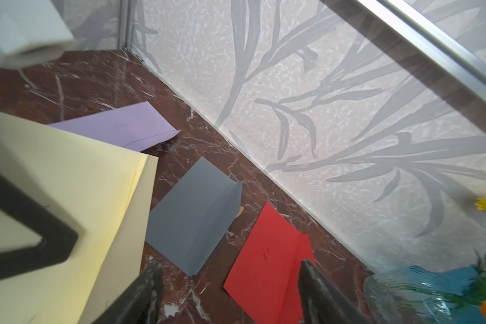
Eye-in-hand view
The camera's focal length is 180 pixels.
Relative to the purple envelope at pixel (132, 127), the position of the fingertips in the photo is lower.
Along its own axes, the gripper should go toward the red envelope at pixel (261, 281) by 0.06m to the right and 0.24m down.
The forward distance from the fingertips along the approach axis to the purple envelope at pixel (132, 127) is 0.33m.
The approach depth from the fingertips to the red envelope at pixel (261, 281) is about 0.15m.
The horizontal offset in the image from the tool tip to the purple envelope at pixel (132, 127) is 0.22m to the left.
